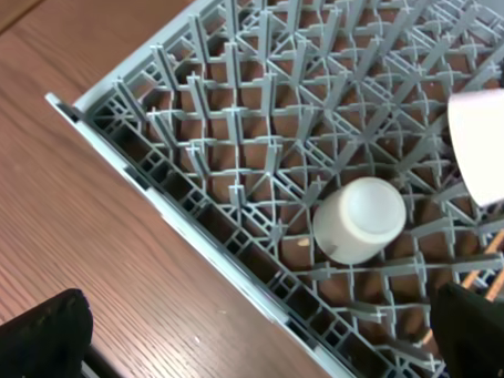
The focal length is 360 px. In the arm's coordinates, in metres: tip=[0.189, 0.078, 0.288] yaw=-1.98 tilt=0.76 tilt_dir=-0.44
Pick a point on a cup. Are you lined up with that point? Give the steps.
Cup: pixel (359, 216)
Spot straight below the gripper: (247, 296)
Gap right in the image ≈ 0.090 m
Gap up in the image ≈ 0.063 m
Image right, in the arm's axes = (cos(yaw), sin(yaw)) = (cos(-1.98), sin(-1.98)) = (-0.398, -0.917)
Image up, in the arm's axes = (-sin(yaw), cos(yaw)) = (0.917, -0.398)
Move = gap right × image right + gap up × image up = 0.090 × (-0.398, -0.917) + 0.063 × (0.917, -0.398) = (0.022, -0.108) m
Target = tip + move = (0.189, 0.078) + (0.022, -0.108) = (0.211, -0.030) m
Distance to move = √(0.022² + (-0.108)²) = 0.110 m
Lined up (within 0.02 m)? 0.110 ≥ 0.02, so no
